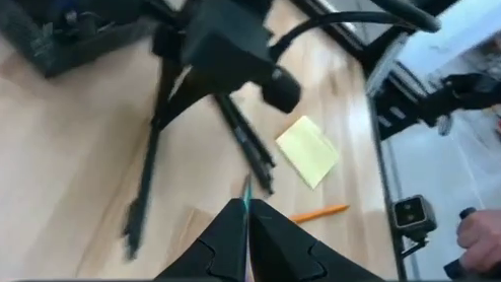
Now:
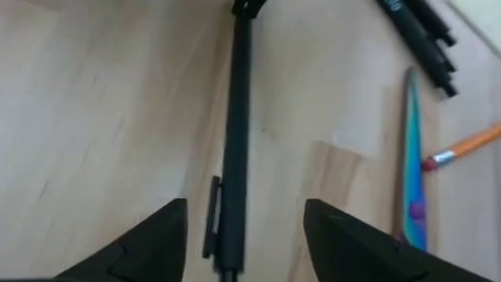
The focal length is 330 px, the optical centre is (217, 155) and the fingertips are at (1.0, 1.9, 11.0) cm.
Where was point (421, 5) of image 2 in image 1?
[258, 142]
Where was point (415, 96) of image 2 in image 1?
[249, 189]
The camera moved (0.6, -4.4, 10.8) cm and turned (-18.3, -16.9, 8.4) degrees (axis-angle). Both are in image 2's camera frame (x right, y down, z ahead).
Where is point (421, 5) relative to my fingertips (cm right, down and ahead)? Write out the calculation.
Same point in image 1: (258, 142)
Lens distortion: small
With the camera's turn undone = (258, 142) rotated by (18.3, 16.9, -8.4) degrees = (360, 9)
Parallax in x = 360 - 421 = -61 px
Pixels from centre = 360 - 217 = 143 px
Depth = (focal length · move right - pixels from centre · move ahead) / parallax = (330 · 0.6 - 143 · 10.8) / (-61) = (198 - 1544.4) / (-61) = -1346.4 / (-61) = 22.1 cm
Right of the camera ≈ 13.9 cm
Down from the camera ≈ -10.2 cm
From the fingertips = (right, down, depth) - fingertips = (13.9, -10.2, 22.1) - (1.0, 1.9, 11.0) = (12.9, -12.1, 11.1) cm
Between the fingers? no
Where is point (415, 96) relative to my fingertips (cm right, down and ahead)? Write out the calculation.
Same point in image 1: (249, 189)
Lens distortion: small
With the camera's turn undone = (249, 189) rotated by (18.3, 16.9, -8.4) degrees = (353, 67)
Parallax in x = 353 - 415 = -62 px
Pixels from centre = 353 - 217 = 136 px
Depth = (focal length · move right - pixels from centre · move ahead) / parallax = (330 · 0.6 - 136 · 10.8) / (-62) = (198 - 1468.8) / (-62) = -1270.8 / (-62) = 20.5 cm
Right of the camera = (x - centre x) · depth / focal length = (415 - 217) · 20.5 / 330 = 12.3 cm
Down from the camera = (y - centre y) · depth / focal length = (96 - 155) · 20.5 / 330 = -3.7 cm
From the fingertips = (right, down, depth) - fingertips = (12.3, -3.7, 20.5) - (1.0, 1.9, 11.0) = (11.3, -5.6, 9.5) cm
Between the fingers? no
